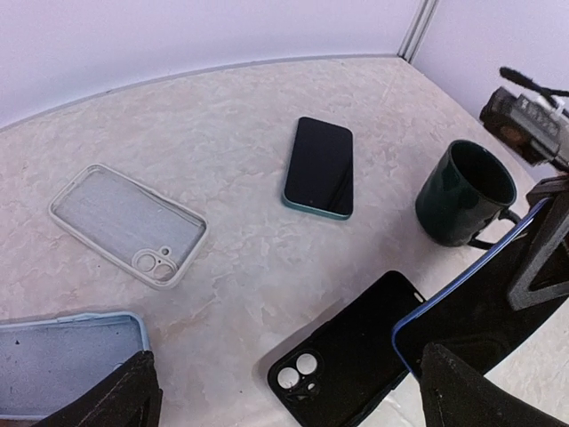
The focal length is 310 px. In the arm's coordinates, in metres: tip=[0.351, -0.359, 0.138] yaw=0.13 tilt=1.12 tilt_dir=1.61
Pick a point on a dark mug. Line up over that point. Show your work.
Dark mug: pixel (468, 191)
Going straight down, the gripper lands at: (254, 397)
Offset right in the picture ≈ 0.178 m
Offset up in the picture ≈ 0.150 m
Picture right, in the arm's axes = (cos(yaw), sin(yaw)) = (cos(0.13), sin(0.13)) = (0.992, 0.130)
Picture up, in the arm's axes = (-sin(yaw), cos(yaw)) = (-0.130, 0.992)
Move = offset right × picture right + offset up × picture up = 0.178 × (0.992, 0.130) + 0.150 × (-0.130, 0.992) = (0.157, 0.172) m
Target = tip + move = (0.351, -0.359) + (0.157, 0.172) = (0.508, -0.187) m
Distance to move = √(0.157² + 0.172²) = 0.233 m
Lined up already (within 0.02 m)? 0.233 ≥ 0.02, so no
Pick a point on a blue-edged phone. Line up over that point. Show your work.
Blue-edged phone: pixel (468, 318)
Going straight down, the gripper lands at: (254, 397)
Offset right in the picture ≈ 0.119 m
Offset up in the picture ≈ 0.030 m
Picture right, in the arm's axes = (cos(yaw), sin(yaw)) = (cos(0.13), sin(0.13)) = (0.992, 0.130)
Picture up, in the arm's axes = (-sin(yaw), cos(yaw)) = (-0.130, 0.992)
Move = offset right × picture right + offset up × picture up = 0.119 × (0.992, 0.130) + 0.030 × (-0.130, 0.992) = (0.114, 0.045) m
Target = tip + move = (0.351, -0.359) + (0.114, 0.045) = (0.465, -0.314) m
Distance to move = √(0.114² + 0.045²) = 0.123 m
Lined up already (within 0.02 m)? 0.123 ≥ 0.02, so no
